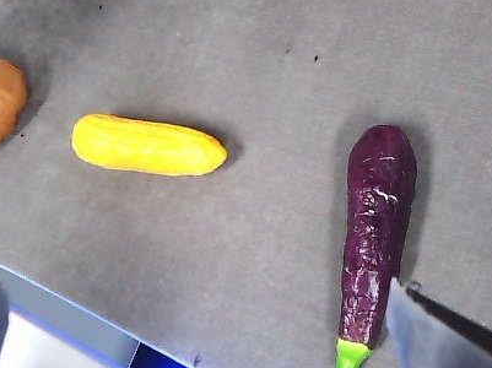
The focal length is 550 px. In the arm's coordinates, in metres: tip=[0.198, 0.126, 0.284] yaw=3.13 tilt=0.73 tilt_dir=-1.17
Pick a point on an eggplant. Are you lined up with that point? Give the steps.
Eggplant: at (376, 230)
Spot straight below the gripper: (334, 334)
Offset right in the picture ≈ 0.032 m
Offset up in the picture ≈ 0.063 m
Picture right, in the arm's axes = (cos(yaw), sin(yaw)) = (cos(3.13), sin(3.13)) = (-1.000, 0.012)
Picture up, in the arm's axes = (-sin(yaw), cos(yaw)) = (-0.012, -1.000)
Move = offset right * picture right + offset up * picture up = 0.032 * (-1.000, 0.012) + 0.063 * (-0.012, -1.000) = (-0.033, -0.063) m
Goal = tip + move = (0.198, 0.126) + (-0.033, -0.063) = (0.165, 0.063) m
Length of the move = sqrt((-0.033)^2 + (-0.063)^2) = 0.071 m
Lined up (within 0.02 m)? 0.071 >= 0.02, so no
